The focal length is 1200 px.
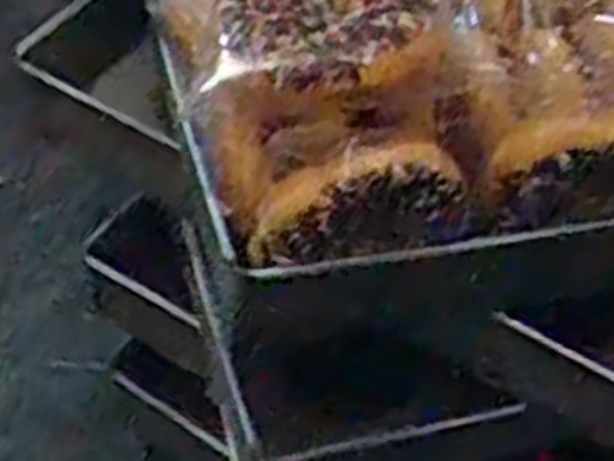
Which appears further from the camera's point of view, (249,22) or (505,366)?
(505,366)

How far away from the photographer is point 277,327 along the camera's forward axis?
0.632m

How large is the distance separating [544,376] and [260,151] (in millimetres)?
219

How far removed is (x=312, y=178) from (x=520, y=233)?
0.109 metres

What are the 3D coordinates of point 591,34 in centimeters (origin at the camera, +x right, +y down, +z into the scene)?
(14.2, -9.8, 58.9)

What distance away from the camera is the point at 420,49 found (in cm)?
49.2

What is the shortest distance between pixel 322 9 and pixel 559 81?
127 mm

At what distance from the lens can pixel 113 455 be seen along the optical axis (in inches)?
36.57

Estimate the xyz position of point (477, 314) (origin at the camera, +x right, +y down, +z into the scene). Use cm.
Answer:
(8.5, 4.1, 60.0)

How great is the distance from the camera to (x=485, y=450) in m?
0.669

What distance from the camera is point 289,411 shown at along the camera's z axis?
67.4 cm

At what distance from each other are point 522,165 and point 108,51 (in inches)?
12.82

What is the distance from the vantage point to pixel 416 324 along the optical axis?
0.610 meters

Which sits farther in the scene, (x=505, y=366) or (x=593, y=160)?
(x=505, y=366)

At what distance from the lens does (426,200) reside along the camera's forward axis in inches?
20.32

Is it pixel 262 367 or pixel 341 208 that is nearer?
pixel 341 208

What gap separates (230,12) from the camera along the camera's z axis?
50.2 centimetres

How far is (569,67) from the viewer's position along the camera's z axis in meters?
0.573

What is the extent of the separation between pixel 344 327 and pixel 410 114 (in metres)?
0.160

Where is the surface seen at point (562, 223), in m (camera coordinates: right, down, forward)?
(0.118, -0.003, 0.550)

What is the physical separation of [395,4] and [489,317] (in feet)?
0.602
